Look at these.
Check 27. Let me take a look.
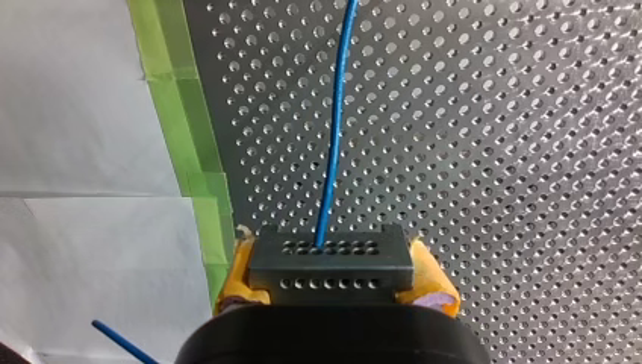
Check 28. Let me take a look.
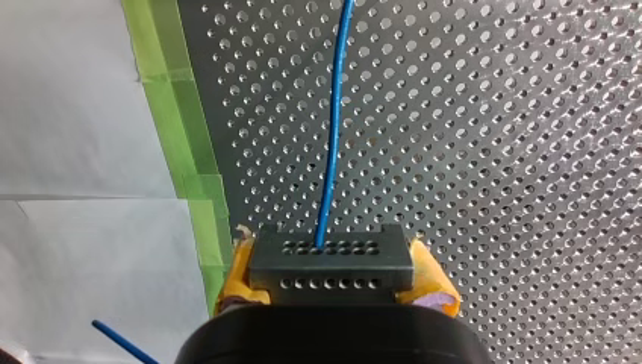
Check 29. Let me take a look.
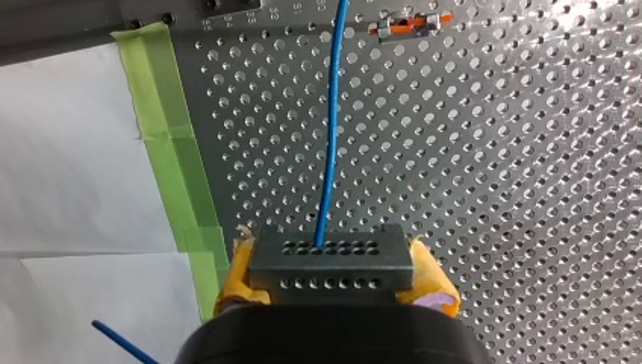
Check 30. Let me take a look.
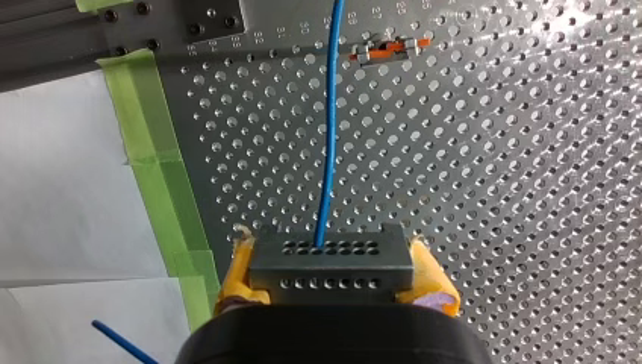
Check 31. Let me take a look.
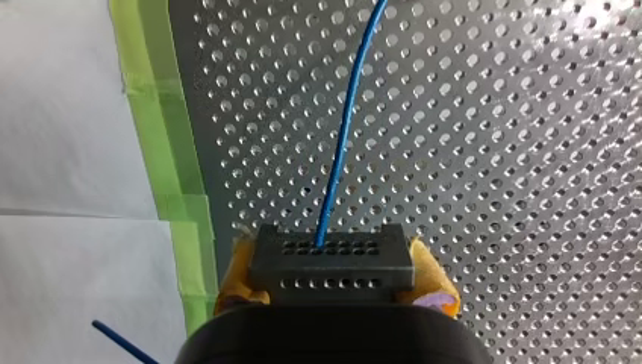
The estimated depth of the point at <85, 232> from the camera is 45.3 centimeters.
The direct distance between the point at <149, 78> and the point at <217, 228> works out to 14.4 centimeters.
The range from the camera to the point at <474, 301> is 42.1 centimeters.
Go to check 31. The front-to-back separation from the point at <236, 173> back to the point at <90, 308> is 8.7 centimeters.
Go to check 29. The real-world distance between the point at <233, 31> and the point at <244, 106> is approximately 6.4 centimeters.
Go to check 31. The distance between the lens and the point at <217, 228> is 42.8 centimeters.
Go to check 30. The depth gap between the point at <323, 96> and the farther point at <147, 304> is 8.5 centimeters.
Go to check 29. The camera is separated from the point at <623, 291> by 43.5 centimeters.
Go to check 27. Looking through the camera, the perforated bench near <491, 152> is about 42.0 centimeters away.
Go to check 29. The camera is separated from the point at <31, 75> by 42.4 centimeters.
